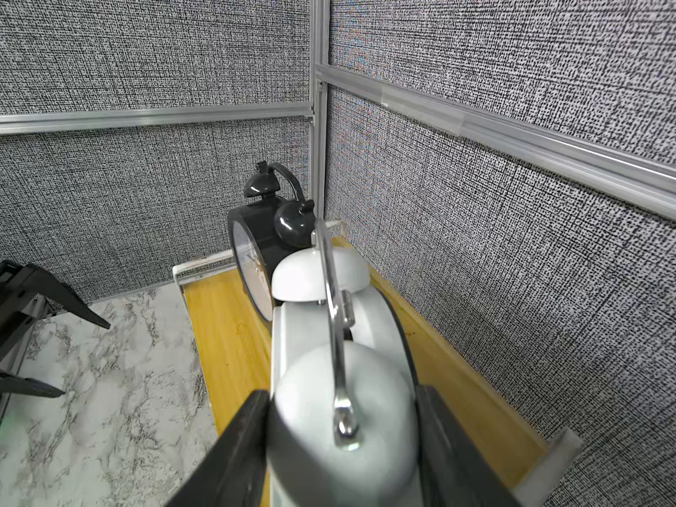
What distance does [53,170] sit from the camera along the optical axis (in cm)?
61.0

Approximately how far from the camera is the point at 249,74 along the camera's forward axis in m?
0.676

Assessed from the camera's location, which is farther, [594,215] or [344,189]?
[344,189]

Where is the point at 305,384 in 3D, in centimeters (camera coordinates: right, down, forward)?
(-1.0, 3.6, 8.5)

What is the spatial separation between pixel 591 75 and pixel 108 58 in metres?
0.788

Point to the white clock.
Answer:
[297,334]

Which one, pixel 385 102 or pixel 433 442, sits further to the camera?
pixel 385 102

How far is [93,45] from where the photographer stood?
0.538 m

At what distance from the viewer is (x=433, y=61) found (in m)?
0.451

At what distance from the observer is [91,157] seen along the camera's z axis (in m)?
0.629

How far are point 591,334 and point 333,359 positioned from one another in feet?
1.345

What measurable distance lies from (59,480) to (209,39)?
2.607 feet

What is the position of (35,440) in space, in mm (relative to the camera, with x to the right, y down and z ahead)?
(-511, 295, 493)

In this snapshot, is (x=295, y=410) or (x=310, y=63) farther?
(x=310, y=63)

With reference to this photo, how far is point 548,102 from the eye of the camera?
32.5 centimetres

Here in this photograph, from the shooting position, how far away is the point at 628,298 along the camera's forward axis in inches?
11.99

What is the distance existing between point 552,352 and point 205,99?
813 mm

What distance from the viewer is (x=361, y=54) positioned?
1.981 feet
